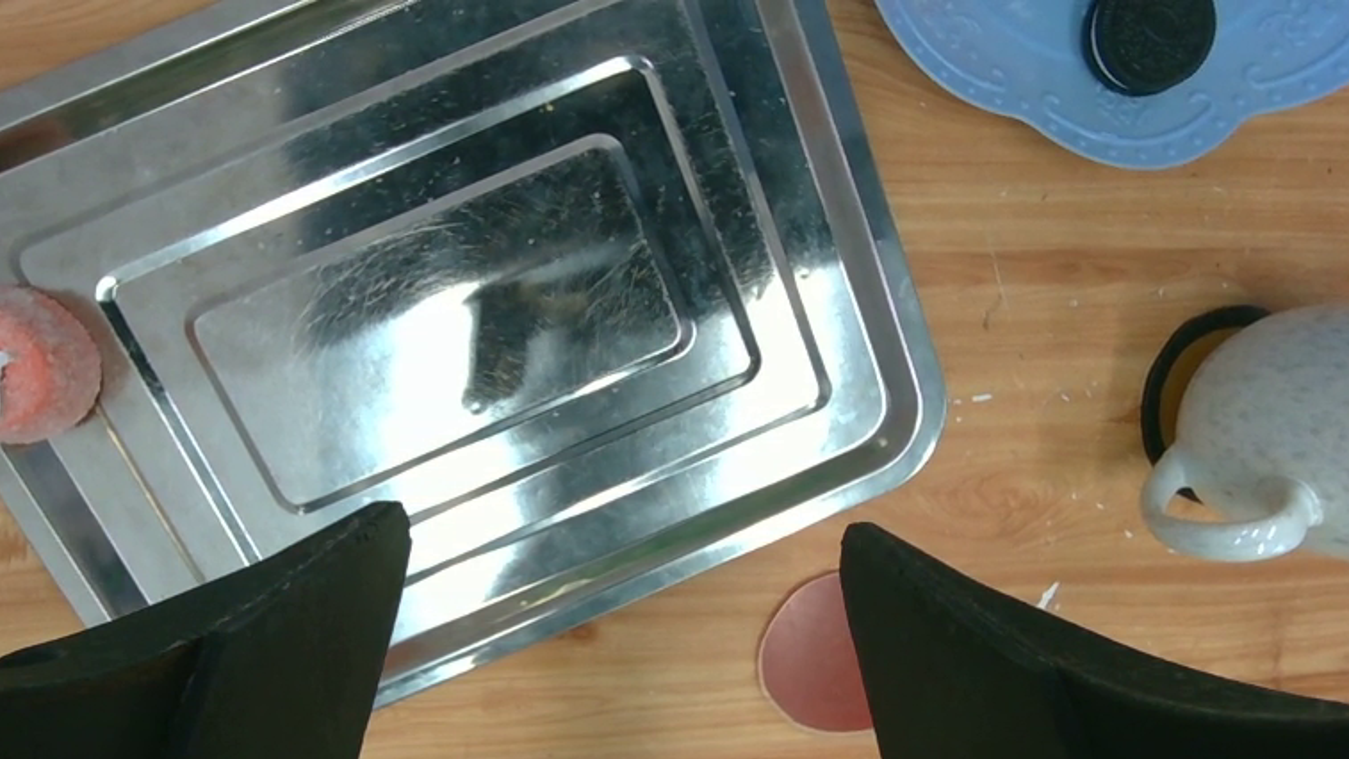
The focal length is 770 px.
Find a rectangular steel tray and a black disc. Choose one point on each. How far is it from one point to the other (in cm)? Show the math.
Rectangular steel tray: at (469, 250), depth ≈ 29.1 cm
Black disc: at (1150, 36), depth ≈ 28.4 cm
Difference across the image ≈ 26.8 cm
Depth difference = 29.1 − 28.4 = 0.7 cm
Total distance = √(difference across the image² + depth difference²) = √(26.8² + 0.7²) = 26.8 cm
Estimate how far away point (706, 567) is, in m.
0.321
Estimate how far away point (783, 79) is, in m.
0.287
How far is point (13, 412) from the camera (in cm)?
25.3
